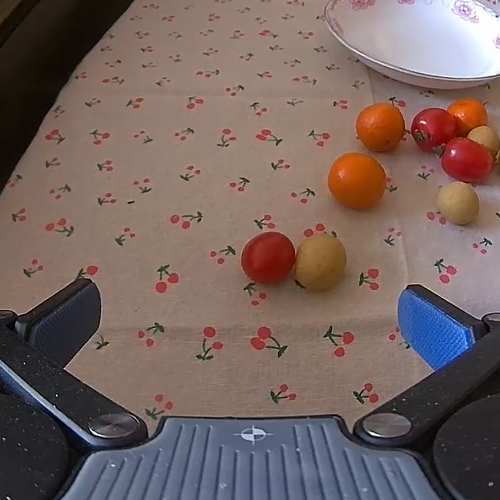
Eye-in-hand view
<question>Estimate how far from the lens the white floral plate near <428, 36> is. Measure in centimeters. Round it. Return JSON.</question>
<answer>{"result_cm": 42}</answer>
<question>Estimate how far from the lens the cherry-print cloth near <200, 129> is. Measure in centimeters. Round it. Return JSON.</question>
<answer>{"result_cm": 34}</answer>
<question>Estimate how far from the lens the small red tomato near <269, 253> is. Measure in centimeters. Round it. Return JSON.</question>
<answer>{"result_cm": 24}</answer>
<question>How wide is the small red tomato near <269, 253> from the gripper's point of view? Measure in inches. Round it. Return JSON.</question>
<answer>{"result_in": 1}</answer>
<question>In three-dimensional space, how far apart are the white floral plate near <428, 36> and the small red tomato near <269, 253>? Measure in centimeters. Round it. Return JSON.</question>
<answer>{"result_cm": 30}</answer>
